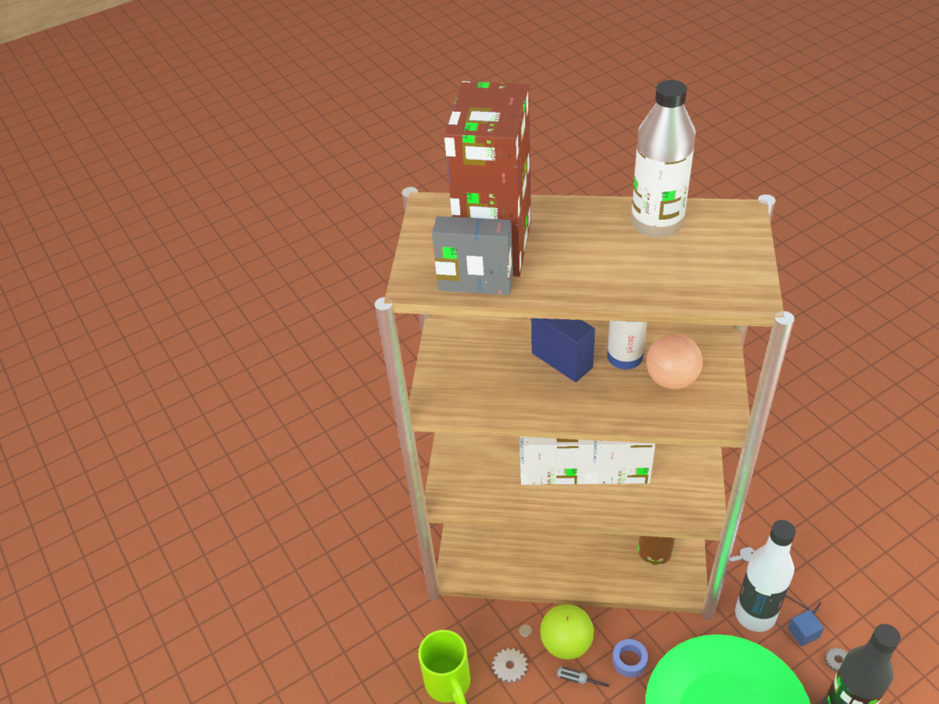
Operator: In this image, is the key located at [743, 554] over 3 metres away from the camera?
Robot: No
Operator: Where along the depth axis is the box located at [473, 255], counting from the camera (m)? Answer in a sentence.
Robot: The depth is 0.99 metres.
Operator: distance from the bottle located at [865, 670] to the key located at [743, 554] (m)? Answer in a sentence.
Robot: They're about 0.32 metres apart.
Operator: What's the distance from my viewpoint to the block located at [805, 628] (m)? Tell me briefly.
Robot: Roughly 1.39 metres from the viewpoint.
